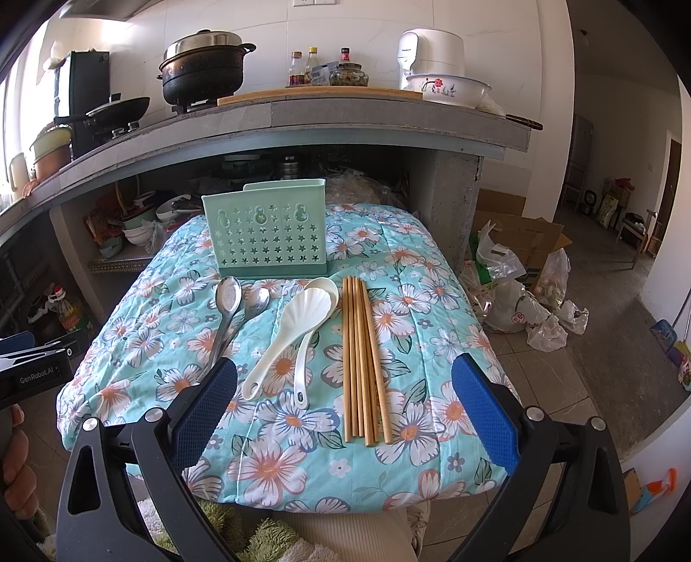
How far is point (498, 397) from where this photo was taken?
0.075 meters

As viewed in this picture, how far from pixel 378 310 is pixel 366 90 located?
44.9 cm

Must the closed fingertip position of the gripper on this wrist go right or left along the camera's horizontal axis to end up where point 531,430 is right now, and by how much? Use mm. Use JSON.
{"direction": "right", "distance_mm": 56}

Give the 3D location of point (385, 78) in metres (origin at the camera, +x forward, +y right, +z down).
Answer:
(0.818, 0.171, -0.834)

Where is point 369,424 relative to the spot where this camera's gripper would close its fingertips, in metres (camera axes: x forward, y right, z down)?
(0.091, 0.023, 0.091)

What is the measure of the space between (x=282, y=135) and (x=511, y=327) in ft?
3.469

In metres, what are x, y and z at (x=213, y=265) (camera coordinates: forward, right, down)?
(0.440, -0.232, -0.037)

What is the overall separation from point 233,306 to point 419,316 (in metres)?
0.259

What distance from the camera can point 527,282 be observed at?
1027mm

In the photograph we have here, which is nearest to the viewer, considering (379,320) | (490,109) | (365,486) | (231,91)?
(365,486)

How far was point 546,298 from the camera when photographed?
1.080 m

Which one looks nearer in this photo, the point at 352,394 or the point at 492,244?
the point at 352,394

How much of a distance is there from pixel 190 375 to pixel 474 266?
840 millimetres

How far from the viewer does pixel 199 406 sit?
75 millimetres

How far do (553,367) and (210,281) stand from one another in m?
1.201

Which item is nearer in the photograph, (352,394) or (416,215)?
(352,394)

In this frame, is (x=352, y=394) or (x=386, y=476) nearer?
(x=386, y=476)

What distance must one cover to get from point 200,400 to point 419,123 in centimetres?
58.9

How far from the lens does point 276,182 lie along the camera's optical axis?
0.394m

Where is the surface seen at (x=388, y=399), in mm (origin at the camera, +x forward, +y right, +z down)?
(245, 46, 113)

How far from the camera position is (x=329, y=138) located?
52.4 centimetres

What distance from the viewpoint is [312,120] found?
467 mm

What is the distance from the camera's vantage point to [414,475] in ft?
0.578

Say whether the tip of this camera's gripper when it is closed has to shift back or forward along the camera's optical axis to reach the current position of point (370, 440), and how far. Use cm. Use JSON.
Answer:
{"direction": "forward", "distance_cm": 7.8}

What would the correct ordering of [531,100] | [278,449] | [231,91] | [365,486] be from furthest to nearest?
[531,100] > [231,91] > [278,449] > [365,486]

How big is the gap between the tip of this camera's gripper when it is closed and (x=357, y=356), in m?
0.164

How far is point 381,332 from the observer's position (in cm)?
31.6
